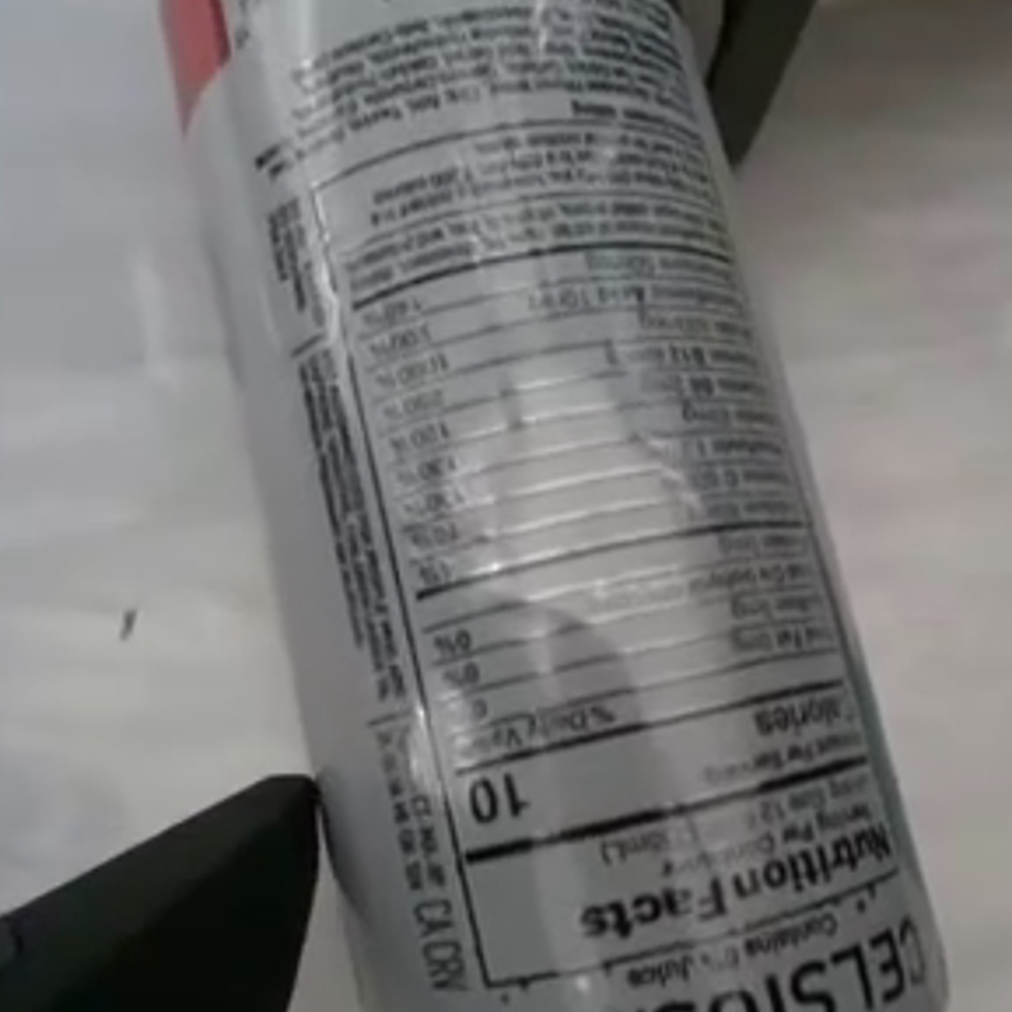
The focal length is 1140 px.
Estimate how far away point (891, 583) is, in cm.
15.6
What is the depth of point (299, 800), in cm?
10.1
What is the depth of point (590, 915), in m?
0.09
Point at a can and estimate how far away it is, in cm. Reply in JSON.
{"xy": [544, 509], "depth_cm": 9.1}
